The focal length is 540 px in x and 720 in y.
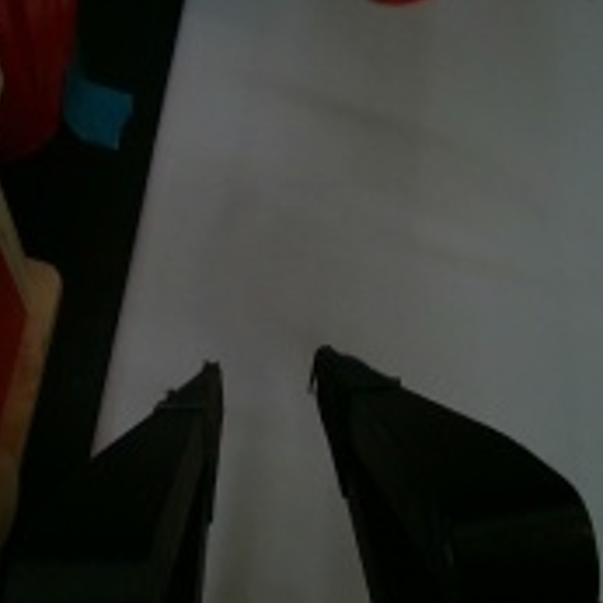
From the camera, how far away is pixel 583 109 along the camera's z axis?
291 millimetres

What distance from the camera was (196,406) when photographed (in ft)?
0.370

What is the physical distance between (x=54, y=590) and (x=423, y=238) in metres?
0.202

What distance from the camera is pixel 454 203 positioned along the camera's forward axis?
0.253 metres

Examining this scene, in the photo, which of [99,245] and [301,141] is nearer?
[99,245]

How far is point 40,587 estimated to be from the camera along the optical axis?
0.220ft

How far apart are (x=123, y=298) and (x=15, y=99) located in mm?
65

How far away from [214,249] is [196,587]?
12.5cm

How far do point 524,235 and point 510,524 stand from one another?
20.3 centimetres

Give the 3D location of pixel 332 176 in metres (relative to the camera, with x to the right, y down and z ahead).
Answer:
(0.014, -0.042, 0.241)

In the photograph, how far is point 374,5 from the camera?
0.277m

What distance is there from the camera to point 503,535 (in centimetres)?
7.4

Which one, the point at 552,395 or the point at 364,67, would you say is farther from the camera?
the point at 364,67

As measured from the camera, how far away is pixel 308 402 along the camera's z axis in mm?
209

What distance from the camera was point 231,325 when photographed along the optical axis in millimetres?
210

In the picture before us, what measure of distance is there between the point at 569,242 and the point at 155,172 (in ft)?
0.633

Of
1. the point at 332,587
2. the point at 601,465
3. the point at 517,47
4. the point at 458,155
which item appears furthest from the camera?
the point at 517,47

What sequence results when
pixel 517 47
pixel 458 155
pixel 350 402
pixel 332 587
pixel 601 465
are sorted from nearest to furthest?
1. pixel 350 402
2. pixel 332 587
3. pixel 601 465
4. pixel 458 155
5. pixel 517 47

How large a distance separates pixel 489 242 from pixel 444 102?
5.8 centimetres

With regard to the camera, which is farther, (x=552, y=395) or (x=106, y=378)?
(x=552, y=395)

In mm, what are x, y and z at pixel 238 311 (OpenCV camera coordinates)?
(-25, 3, 212)

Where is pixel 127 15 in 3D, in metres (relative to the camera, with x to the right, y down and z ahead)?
(-0.081, -0.099, 0.242)

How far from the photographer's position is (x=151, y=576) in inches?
2.72
